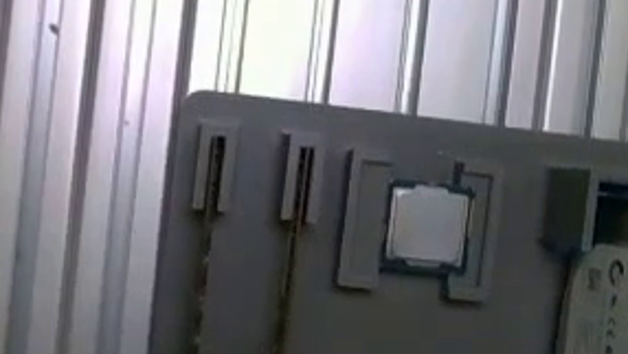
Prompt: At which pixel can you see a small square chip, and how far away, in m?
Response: (431, 227), 0.358 metres

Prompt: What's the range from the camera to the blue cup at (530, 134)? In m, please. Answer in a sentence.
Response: The camera can't see the blue cup from here.

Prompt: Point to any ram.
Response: (286, 308)

